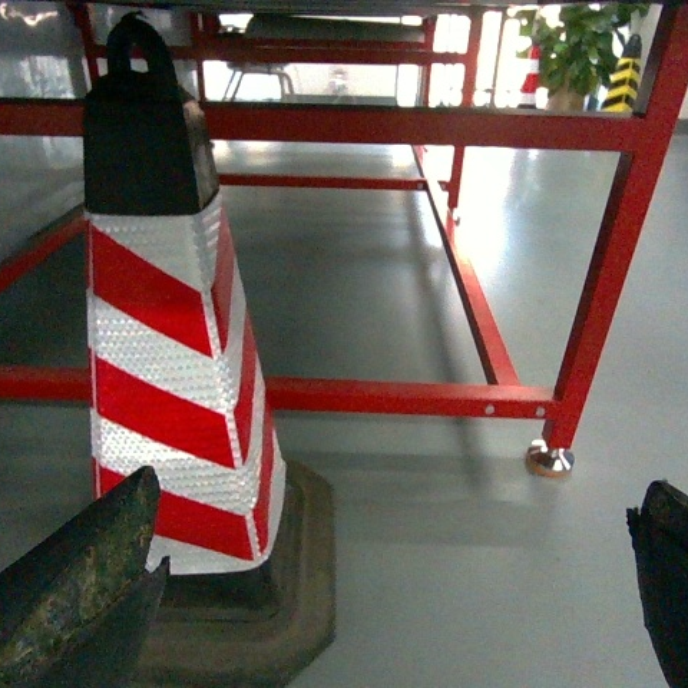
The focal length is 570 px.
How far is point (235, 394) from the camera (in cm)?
57.8
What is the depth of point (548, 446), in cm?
92.7
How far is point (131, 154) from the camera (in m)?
0.47
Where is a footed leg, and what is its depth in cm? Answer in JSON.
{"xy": [549, 460], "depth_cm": 92.4}
